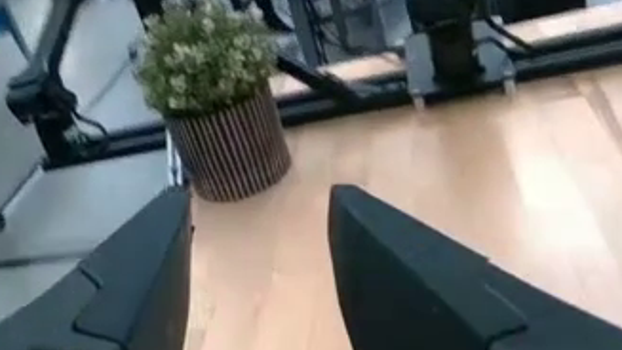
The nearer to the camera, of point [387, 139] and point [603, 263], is point [603, 263].
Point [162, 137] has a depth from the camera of 0.866 meters.
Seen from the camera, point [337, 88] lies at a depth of 0.809 meters.
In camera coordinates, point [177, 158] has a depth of 0.782 meters.
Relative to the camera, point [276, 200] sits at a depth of 0.683 meters.
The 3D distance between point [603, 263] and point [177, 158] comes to 0.485 meters.
